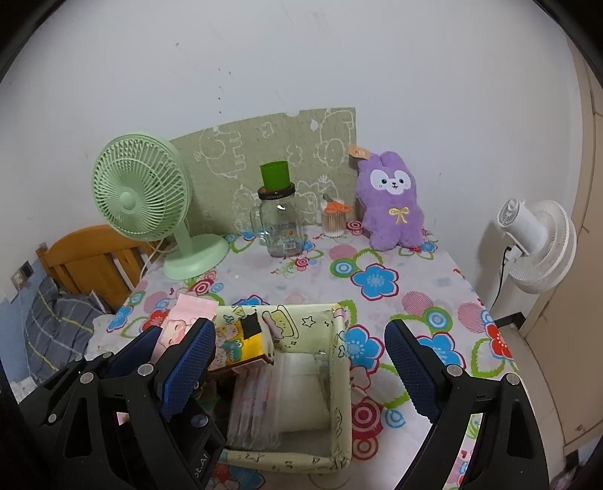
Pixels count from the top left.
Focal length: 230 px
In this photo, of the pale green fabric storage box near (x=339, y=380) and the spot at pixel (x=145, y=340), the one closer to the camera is the spot at pixel (x=145, y=340).
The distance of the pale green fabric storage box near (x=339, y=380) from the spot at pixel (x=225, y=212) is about 52.0 centimetres.
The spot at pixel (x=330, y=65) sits 37.1 centimetres from the camera.
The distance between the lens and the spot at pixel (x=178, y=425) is 6.3 centimetres.
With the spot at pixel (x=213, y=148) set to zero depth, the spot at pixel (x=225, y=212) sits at 9.5 centimetres.
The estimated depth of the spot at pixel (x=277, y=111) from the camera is 43.8 centimetres.
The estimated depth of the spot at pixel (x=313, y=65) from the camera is 37.2 centimetres.
